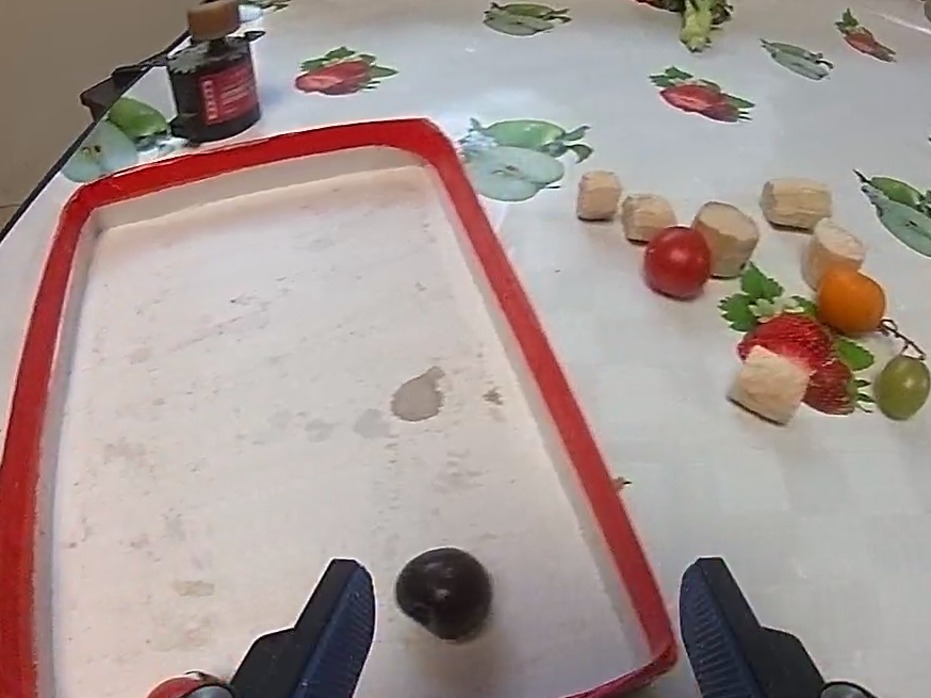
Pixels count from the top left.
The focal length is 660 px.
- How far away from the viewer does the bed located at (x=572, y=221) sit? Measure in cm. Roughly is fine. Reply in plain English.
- I'd need a view that shows the bed, and this one doesn't.
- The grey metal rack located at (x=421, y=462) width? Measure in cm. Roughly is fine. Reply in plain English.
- I don't see the grey metal rack anywhere in the frame.
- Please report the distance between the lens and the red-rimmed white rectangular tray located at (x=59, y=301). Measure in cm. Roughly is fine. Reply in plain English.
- The camera is 25 centimetres from the red-rimmed white rectangular tray located at (x=59, y=301).
